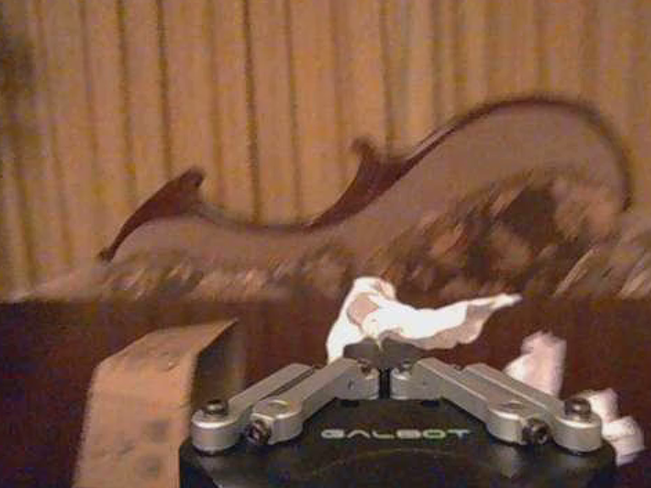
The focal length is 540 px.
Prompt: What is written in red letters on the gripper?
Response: The letters aren't red; "GALBOT" is in pale green and whitish letters.

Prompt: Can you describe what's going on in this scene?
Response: A robot gripper with silver linkages is positioned over a dark surface, with crumpled white pieces that look like tissue and a brown box-like object nearby. Behind it is a sofa or similar seat with a curved, carved dark wooden frame and patterned upholstery. Long tan curtains hang across the background.

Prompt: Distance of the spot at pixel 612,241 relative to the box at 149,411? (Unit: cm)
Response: 130

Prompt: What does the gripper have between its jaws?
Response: A crumpled white tissue or cloth

